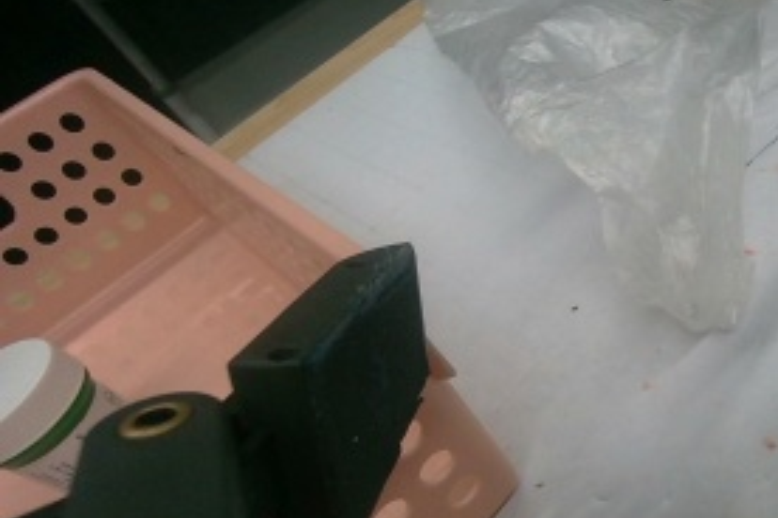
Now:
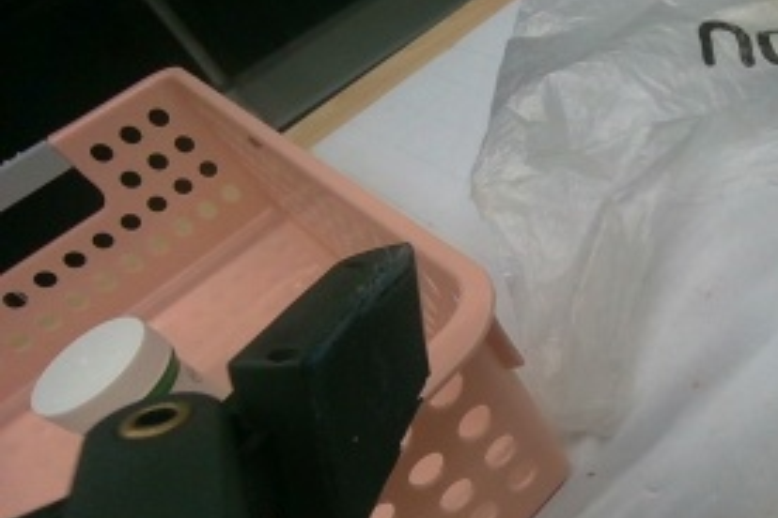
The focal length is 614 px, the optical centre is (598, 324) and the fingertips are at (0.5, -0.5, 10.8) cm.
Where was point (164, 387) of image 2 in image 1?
[78, 412]
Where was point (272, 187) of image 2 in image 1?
[203, 195]
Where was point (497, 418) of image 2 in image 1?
[430, 433]
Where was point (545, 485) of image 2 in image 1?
[490, 500]
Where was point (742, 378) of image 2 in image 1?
[694, 377]
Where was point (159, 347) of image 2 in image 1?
[70, 371]
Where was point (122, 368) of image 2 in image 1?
[26, 394]
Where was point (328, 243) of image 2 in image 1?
[264, 253]
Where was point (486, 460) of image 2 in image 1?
[421, 477]
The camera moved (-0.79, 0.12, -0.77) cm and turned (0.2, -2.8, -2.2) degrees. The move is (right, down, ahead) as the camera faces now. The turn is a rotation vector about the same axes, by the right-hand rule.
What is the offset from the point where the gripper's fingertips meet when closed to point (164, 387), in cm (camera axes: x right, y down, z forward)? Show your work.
In image 1: (78, 412)
Lens distortion: small
Corrected for the turn = (78, 412) rotated by (-0.2, 2.8, 2.2) degrees = (124, 392)
Shift in x = 124 − 164 = -40 px
Pixels from centre = 124 − 598 = -474 px
Depth = (focal length × move right − pixels from centre × move ahead) / shift = (614 × (-0.79) − (-474) × (-0.77)) / (-40) = (-485.06 − 364.98) / (-40) = -850.04 / (-40) = 21.3 cm
Right of the camera = (x − centre x) × depth / focal length = (164 − 598) × 21.3 / 614 = -15.1 cm
Down from the camera = (y − centre y) × depth / focal length = (387 − 324) × 21.3 / 614 = 2.2 cm
From the fingertips = (right, down, depth) − fingertips = (-15.1, 2.2, 21.3) − (0.5, -0.5, 10.8) = (-15.6, 2.7, 10.5) cm
If I closed now, would that point be between the fingertips? no
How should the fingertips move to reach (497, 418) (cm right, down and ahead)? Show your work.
In image 1: (430, 433)
Lens distortion: small
Corrected for the turn = (430, 433) rotated by (-0.2, 2.8, 2.2) degrees = (458, 428)
Shift in x = 458 − 497 = -39 px
Pixels from centre = 458 − 598 = -140 px
Depth = (focal length × move right − pixels from centre × move ahead) / shift = (614 × (-0.79) − (-140) × (-0.77)) / (-39) = (-485.06 − 107.8) / (-39) = -592.86 / (-39) = 15.2 cm
Right of the camera = (x − centre x) × depth / focal length = (497 − 598) × 15.2 / 614 = -2.5 cm
Down from the camera = (y − centre y) × depth / focal length = (418 − 324) × 15.2 / 614 = 2.3 cm
From the fingertips = (right, down, depth) − fingertips = (-2.5, 2.3, 15.2) − (0.5, -0.5, 10.8) = (-3.0, 2.8, 4.4) cm
If I closed now, would that point be between the fingertips? no
